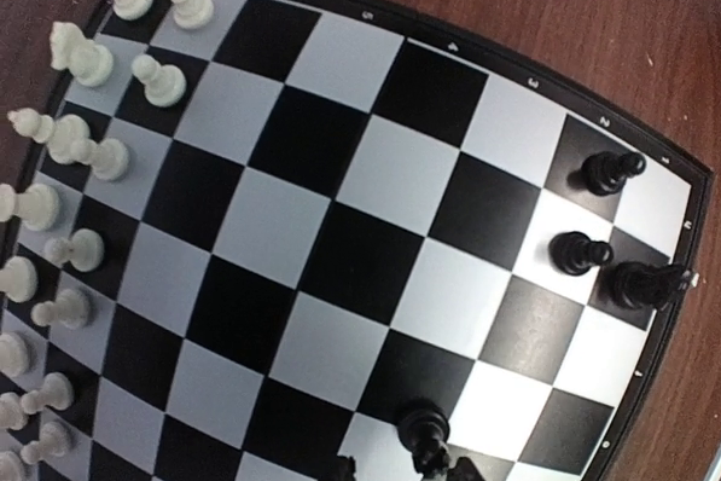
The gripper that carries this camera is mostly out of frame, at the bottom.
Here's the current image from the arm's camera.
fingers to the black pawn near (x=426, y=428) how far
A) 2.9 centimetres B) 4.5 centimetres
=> A
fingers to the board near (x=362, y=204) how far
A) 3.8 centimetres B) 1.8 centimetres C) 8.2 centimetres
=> C
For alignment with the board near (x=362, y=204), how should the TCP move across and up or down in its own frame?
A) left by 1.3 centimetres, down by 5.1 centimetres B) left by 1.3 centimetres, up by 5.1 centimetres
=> B
